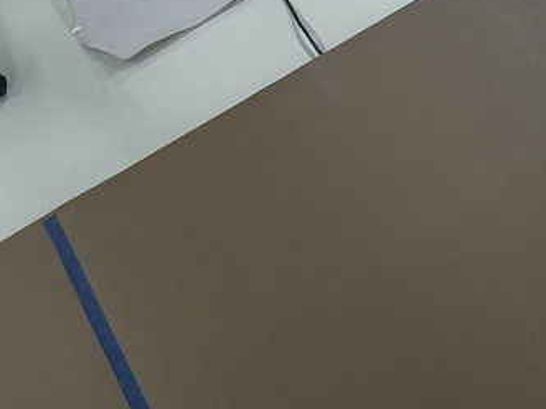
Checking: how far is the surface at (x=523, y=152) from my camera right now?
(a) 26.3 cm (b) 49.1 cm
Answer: b
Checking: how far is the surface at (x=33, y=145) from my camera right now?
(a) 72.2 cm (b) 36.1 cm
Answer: a
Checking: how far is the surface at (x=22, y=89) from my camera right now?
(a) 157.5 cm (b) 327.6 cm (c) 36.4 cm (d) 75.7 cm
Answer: d
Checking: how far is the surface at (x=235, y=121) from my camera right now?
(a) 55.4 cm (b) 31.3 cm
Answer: a
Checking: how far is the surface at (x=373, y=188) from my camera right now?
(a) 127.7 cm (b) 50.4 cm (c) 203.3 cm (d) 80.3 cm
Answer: b
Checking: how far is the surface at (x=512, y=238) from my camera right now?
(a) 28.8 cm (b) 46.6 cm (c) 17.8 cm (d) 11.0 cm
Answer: b
